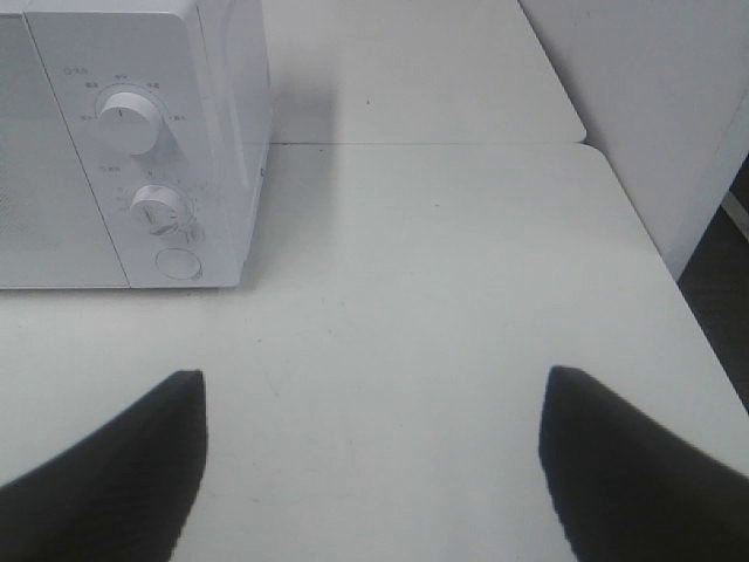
The distance separating the microwave at pixel (x=136, y=104) from the fingertips is 32.4 cm.
In this image, the button at pixel (x=178, y=264) sits on the gripper's left.
Only counting the approach direction, the button at pixel (x=178, y=264) is forward of the fingertip plane by 35.7 cm.
